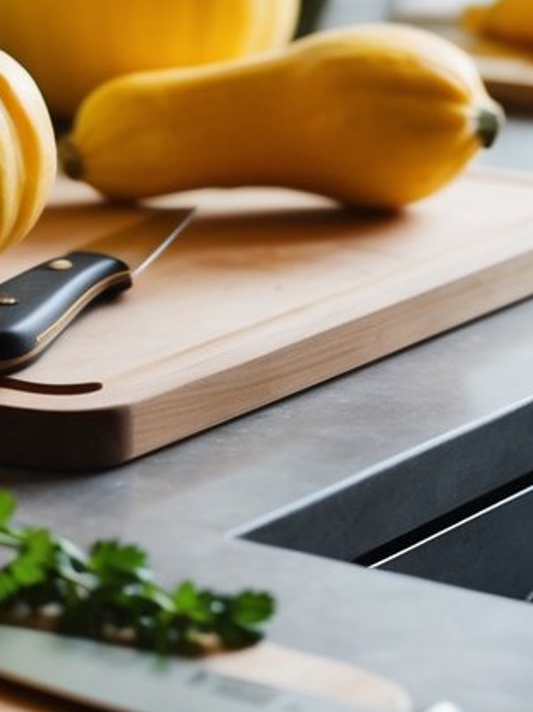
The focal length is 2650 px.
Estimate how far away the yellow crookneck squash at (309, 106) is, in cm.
127.0
